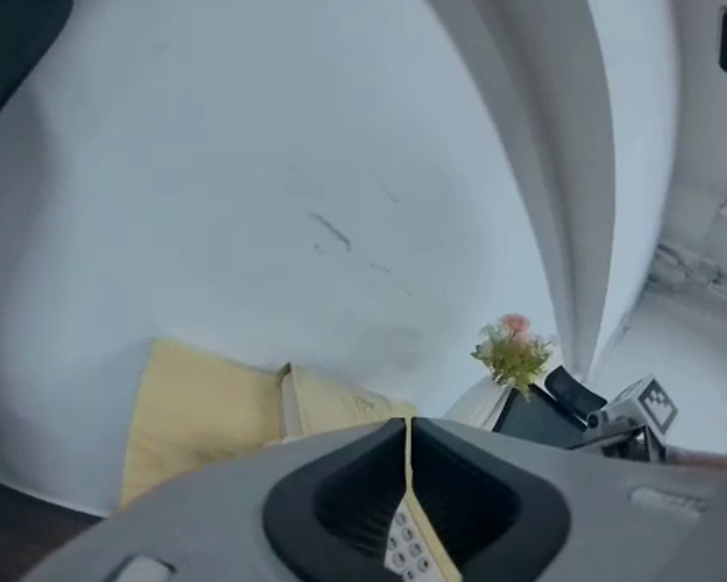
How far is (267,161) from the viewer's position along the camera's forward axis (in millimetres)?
291

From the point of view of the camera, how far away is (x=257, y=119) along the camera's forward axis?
0.867ft

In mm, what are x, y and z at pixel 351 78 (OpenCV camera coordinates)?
(-28, -282, 277)

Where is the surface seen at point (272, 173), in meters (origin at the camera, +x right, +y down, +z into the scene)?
(-0.118, -0.147, 0.300)

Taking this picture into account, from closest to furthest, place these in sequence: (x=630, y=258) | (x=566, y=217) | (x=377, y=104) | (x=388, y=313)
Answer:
1. (x=377, y=104)
2. (x=388, y=313)
3. (x=566, y=217)
4. (x=630, y=258)

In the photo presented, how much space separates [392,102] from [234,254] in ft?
0.99

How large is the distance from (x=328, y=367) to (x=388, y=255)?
0.772ft

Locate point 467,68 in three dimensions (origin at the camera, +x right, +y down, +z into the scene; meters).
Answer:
(0.158, -0.385, 0.316)

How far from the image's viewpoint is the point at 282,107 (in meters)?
0.27

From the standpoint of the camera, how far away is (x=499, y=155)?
42.0cm

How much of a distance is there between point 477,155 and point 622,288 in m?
1.26

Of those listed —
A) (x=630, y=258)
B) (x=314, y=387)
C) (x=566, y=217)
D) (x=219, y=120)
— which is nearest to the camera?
(x=219, y=120)

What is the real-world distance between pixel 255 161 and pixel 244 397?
306mm

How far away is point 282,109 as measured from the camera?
269 millimetres

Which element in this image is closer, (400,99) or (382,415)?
(400,99)

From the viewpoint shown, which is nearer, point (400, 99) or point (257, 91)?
point (257, 91)

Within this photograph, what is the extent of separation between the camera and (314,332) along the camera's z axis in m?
0.42

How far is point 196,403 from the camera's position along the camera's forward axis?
26.8 centimetres

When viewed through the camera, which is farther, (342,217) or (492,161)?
(492,161)

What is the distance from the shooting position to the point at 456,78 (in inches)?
12.57

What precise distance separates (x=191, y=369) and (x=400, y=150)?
1.406 feet

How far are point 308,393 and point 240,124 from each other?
363 millimetres

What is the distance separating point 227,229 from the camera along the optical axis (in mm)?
306
